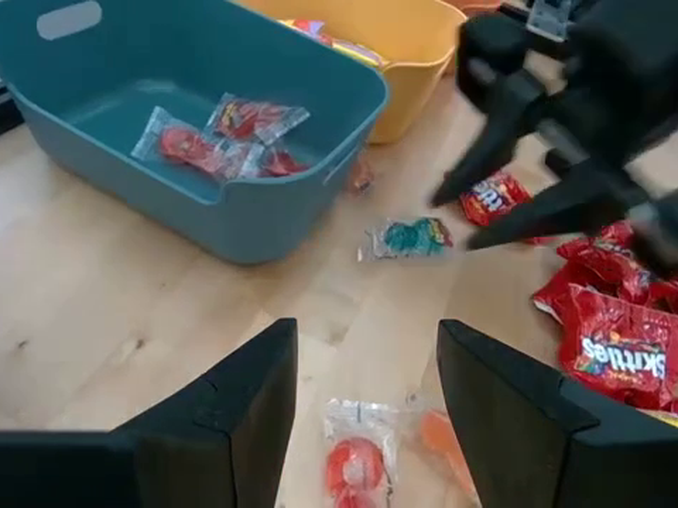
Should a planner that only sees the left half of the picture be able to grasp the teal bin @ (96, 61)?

yes

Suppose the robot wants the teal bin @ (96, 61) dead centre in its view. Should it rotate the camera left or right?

left

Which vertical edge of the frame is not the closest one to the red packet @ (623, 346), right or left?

left

